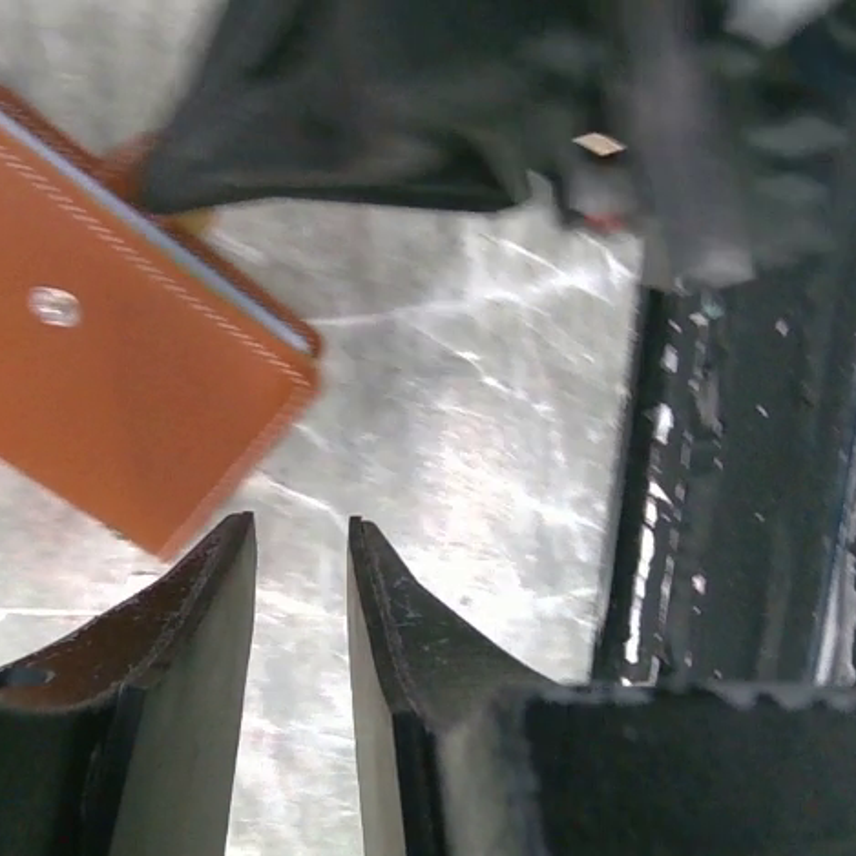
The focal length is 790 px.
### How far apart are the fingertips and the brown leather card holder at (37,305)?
71 millimeters

